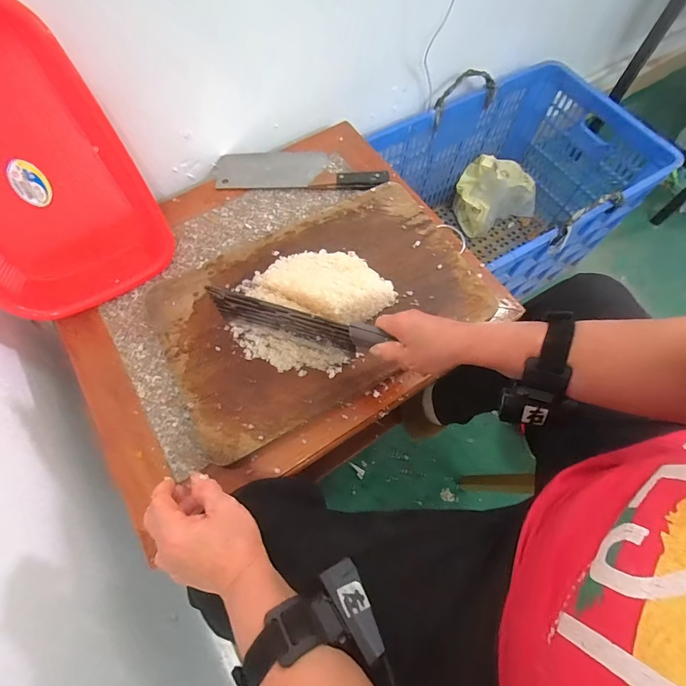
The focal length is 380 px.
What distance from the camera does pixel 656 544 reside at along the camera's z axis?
0.173 m

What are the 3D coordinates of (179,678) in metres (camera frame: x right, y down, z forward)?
(-0.209, 0.429, 0.481)

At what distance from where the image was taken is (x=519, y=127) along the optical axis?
1.090 m

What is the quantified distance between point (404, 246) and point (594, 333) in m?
0.320

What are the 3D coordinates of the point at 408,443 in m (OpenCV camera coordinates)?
(0.159, 0.246, 0.917)

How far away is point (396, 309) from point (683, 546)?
15.68 inches

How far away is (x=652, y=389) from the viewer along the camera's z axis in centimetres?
28.1

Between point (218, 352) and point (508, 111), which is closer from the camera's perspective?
point (218, 352)

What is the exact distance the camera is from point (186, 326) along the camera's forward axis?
1.711 ft

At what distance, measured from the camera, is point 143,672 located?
16.89 inches

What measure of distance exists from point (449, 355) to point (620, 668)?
23.9 centimetres

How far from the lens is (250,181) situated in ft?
2.151

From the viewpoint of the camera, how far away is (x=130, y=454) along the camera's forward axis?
0.475m

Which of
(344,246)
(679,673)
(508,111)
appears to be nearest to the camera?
(679,673)

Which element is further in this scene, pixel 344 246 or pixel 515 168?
pixel 515 168

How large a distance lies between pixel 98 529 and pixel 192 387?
233 mm

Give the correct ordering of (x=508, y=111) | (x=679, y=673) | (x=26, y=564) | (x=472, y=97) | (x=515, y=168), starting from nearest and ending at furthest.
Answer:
1. (x=679, y=673)
2. (x=26, y=564)
3. (x=472, y=97)
4. (x=508, y=111)
5. (x=515, y=168)

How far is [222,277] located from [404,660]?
0.485 metres

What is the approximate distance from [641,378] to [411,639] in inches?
10.48

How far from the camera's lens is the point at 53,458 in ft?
1.640

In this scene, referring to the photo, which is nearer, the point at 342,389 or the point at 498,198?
the point at 342,389

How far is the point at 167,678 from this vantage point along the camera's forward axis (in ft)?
1.516

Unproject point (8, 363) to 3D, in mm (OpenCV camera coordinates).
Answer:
(-471, 29, 529)
